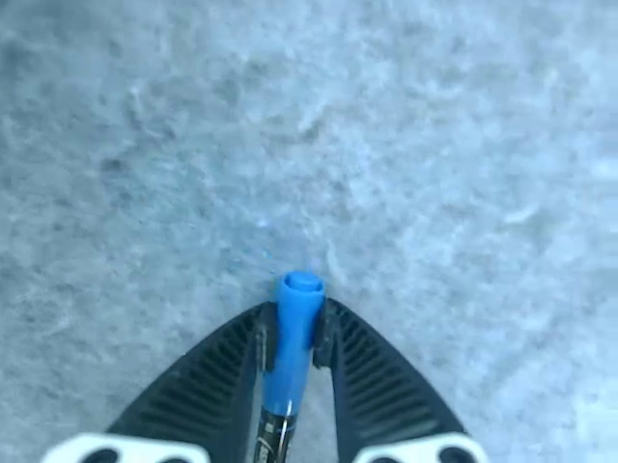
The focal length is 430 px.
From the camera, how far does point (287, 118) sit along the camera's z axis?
101 mm

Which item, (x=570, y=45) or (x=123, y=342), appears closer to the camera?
(x=570, y=45)

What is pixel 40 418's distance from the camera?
0.140 m

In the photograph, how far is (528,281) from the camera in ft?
0.383

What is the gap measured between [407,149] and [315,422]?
0.090m

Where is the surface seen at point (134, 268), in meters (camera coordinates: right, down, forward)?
(-0.050, 0.010, 0.118)

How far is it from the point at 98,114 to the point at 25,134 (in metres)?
0.019

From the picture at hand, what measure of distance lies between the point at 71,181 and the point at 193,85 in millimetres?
40

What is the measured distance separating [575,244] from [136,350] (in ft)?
0.409

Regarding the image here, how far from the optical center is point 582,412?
5.32 inches

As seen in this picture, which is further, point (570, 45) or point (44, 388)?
point (44, 388)

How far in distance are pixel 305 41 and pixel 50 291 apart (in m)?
0.096

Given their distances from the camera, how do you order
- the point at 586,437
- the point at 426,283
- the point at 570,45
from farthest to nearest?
the point at 586,437 → the point at 426,283 → the point at 570,45

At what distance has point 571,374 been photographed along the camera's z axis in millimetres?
129

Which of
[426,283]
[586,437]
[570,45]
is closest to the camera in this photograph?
[570,45]

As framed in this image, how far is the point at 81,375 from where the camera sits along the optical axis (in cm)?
13.3

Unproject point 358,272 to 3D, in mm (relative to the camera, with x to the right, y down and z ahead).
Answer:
(10, 11, 116)

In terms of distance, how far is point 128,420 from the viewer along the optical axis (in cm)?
8.0

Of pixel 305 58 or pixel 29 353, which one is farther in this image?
pixel 29 353

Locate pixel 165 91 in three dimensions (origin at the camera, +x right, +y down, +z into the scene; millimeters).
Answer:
(-35, -32, 99)

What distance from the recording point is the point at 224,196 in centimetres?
10.9

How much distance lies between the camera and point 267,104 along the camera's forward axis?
100 millimetres

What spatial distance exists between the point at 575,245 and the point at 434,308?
0.128ft
